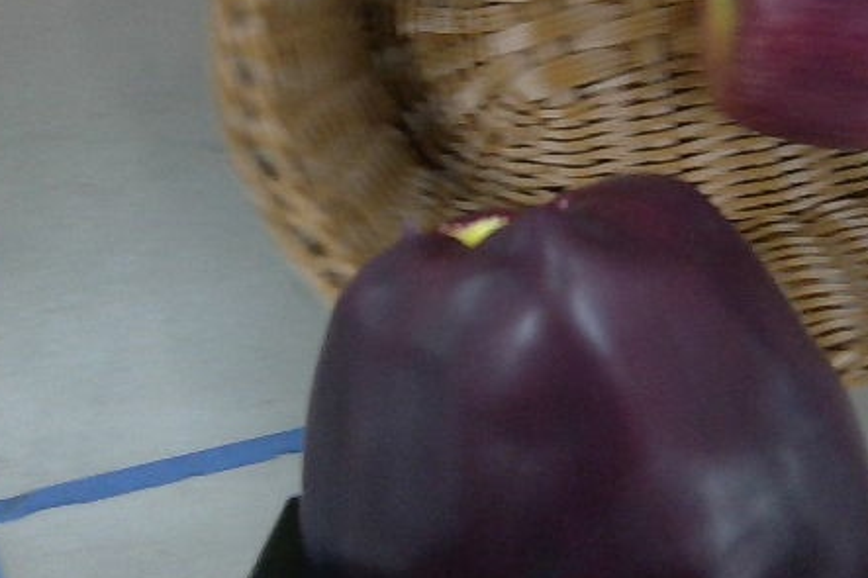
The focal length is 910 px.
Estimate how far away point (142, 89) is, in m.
0.312
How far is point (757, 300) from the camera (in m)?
0.129
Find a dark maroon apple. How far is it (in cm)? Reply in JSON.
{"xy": [584, 430], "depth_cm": 11.5}
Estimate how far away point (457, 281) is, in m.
0.126
